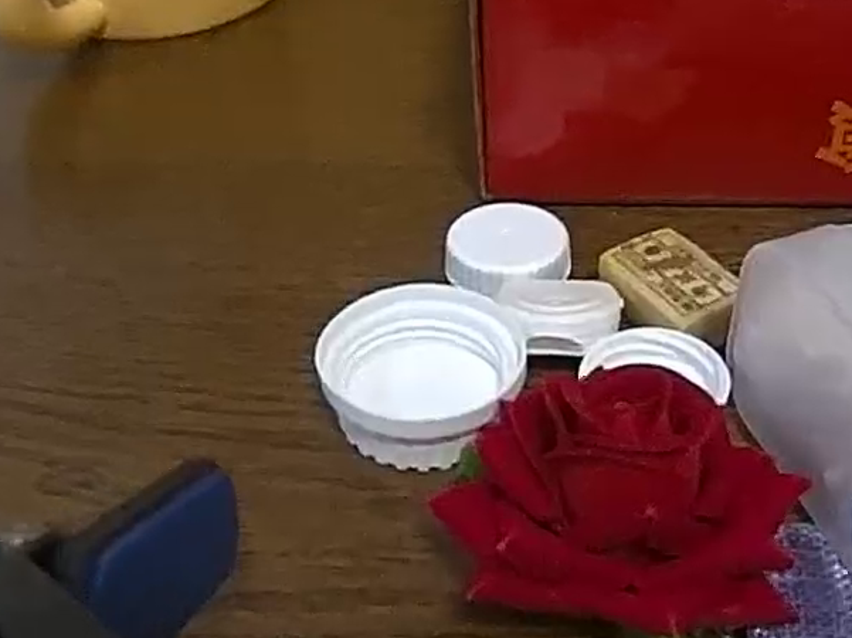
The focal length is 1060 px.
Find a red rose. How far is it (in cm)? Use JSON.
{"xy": [615, 505], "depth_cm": 15.4}
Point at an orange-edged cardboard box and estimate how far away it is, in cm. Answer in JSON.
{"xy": [662, 44], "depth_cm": 24.5}
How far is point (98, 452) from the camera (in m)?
0.200
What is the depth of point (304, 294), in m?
0.245
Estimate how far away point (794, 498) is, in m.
0.166
